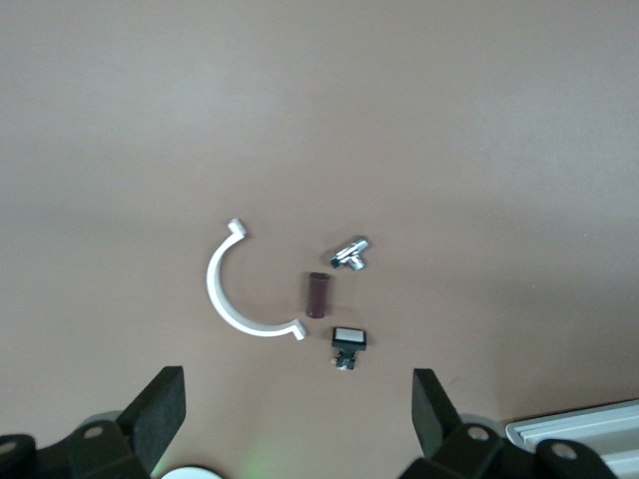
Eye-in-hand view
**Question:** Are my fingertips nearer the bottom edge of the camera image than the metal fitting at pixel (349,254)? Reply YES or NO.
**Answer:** YES

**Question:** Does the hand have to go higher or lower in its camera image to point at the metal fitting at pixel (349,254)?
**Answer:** up

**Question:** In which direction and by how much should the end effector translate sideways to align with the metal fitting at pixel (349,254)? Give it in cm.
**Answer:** 4.7 right

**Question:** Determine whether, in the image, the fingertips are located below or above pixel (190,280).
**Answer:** below

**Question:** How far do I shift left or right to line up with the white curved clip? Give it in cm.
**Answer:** 9.2 left

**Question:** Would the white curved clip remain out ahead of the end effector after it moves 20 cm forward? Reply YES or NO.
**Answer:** YES

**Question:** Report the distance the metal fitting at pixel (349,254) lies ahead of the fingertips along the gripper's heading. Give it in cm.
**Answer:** 37.5

